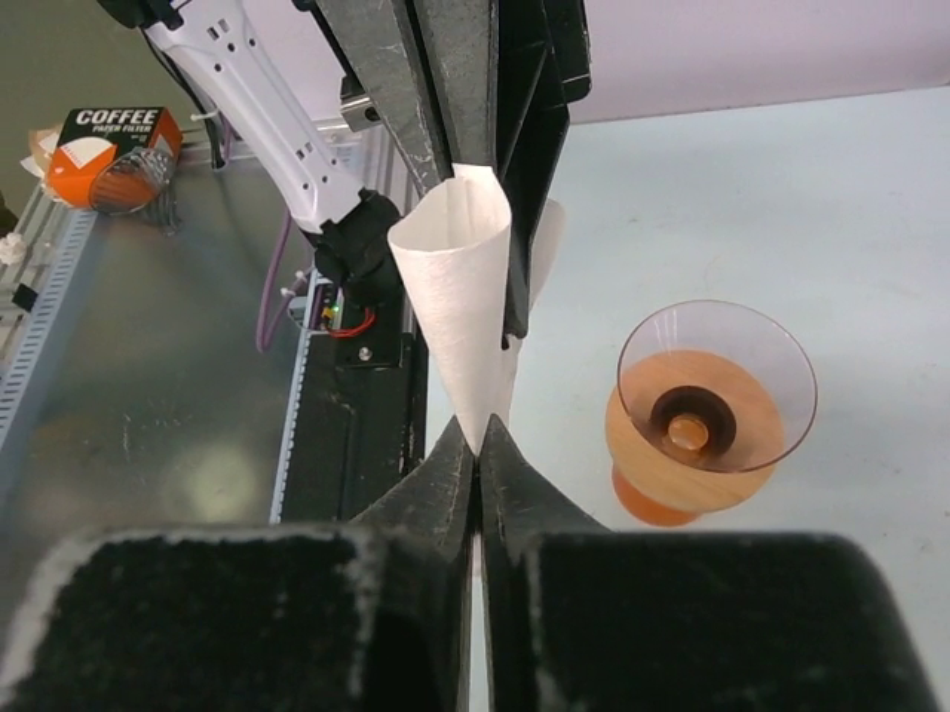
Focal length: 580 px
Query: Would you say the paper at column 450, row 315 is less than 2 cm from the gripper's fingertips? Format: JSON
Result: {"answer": false}
